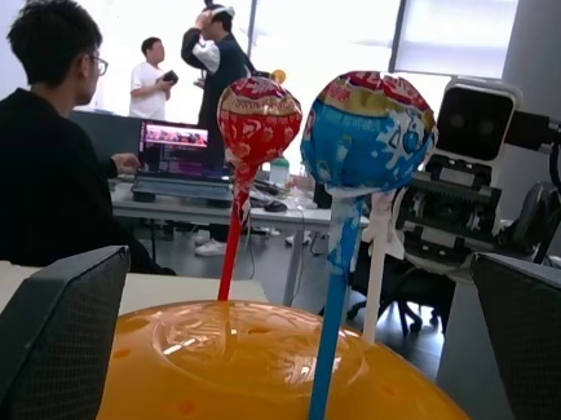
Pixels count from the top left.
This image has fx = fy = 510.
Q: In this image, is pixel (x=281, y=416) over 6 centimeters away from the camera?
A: yes
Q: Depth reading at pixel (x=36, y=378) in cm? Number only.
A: 6.1
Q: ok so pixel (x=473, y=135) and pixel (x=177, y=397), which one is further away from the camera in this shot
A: pixel (x=473, y=135)
